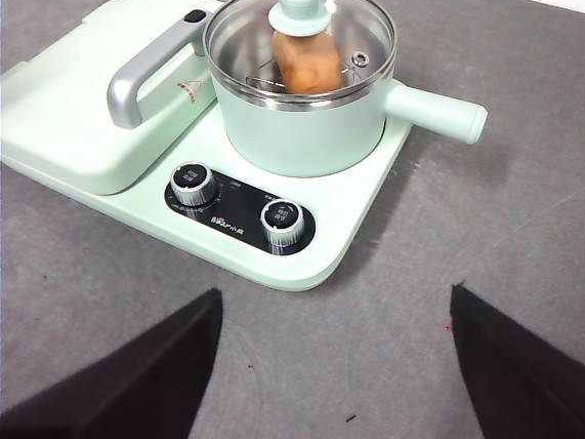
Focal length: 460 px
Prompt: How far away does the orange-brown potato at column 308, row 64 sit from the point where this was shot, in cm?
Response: 37.1

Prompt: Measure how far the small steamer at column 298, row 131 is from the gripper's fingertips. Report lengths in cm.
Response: 24.8

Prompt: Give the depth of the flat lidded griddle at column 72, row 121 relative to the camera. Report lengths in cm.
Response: 39.1

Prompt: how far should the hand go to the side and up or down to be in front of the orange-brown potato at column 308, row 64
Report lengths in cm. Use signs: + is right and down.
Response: [-2.2, -3.3]

